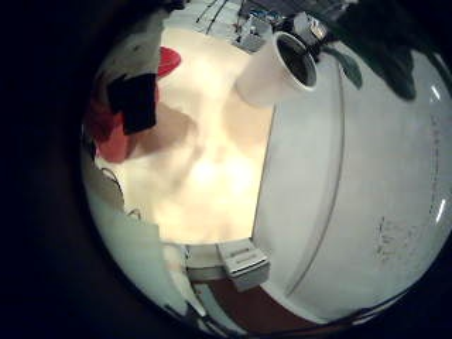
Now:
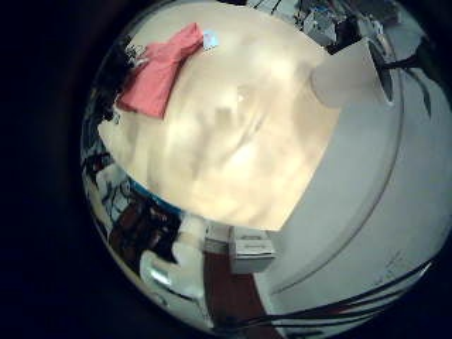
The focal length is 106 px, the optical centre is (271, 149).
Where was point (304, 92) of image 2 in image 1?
[231, 100]
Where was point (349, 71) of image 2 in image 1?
[263, 71]
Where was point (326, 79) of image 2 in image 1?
[248, 84]
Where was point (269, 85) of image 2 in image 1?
[196, 103]
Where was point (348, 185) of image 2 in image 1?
[307, 172]
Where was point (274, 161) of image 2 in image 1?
[219, 172]
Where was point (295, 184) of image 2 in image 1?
[248, 187]
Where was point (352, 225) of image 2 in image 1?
[324, 206]
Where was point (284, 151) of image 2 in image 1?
[226, 160]
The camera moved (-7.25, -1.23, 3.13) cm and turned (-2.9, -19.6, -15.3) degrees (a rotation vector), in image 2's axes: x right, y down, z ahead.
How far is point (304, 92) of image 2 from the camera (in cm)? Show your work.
Same point in image 1: (231, 100)
Lens distortion: too large to triangulate
Estimated depth: about 30.5 cm
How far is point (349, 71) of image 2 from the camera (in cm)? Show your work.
Same point in image 1: (263, 71)
Lens distortion: too large to triangulate
Estimated depth: about 17.0 cm
